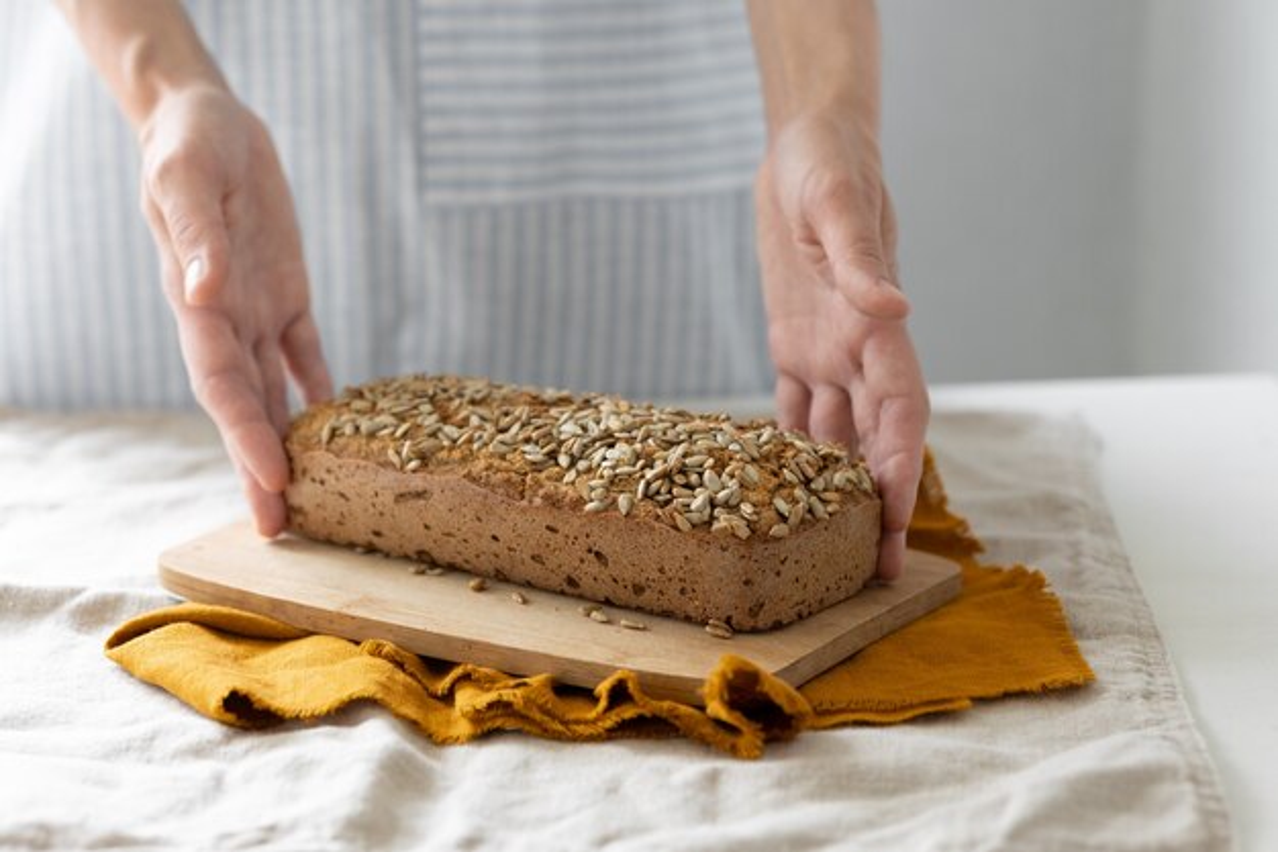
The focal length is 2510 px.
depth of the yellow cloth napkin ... 0.937 m.
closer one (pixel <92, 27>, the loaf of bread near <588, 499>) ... The loaf of bread near <588, 499>.
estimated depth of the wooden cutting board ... 1.006 m.
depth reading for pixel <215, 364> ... 1.153 m.
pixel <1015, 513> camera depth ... 1.185 m.
